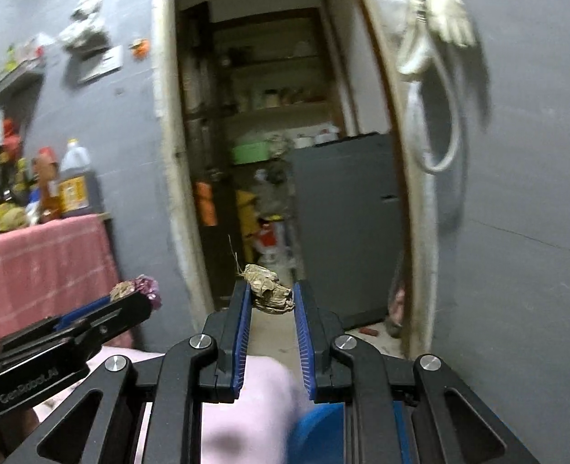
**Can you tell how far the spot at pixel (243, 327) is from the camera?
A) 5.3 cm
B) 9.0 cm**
B

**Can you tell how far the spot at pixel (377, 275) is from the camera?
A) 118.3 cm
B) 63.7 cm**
A

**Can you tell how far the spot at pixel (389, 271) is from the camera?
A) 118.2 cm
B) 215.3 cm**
A

